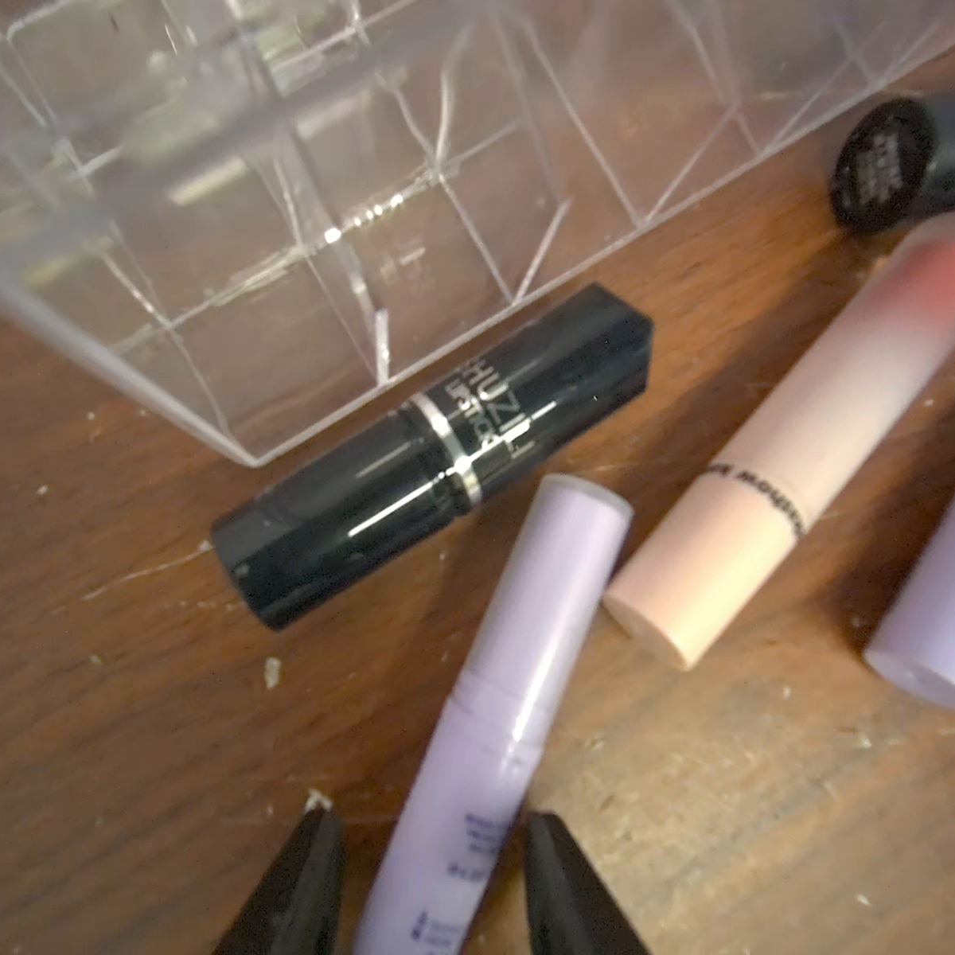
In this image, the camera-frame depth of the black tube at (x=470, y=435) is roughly 8.8 cm.
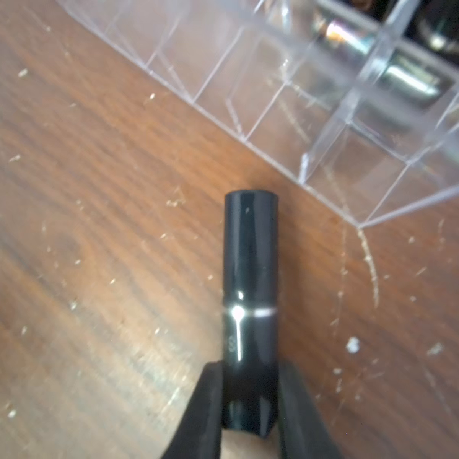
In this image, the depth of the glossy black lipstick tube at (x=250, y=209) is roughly 9.5 cm.
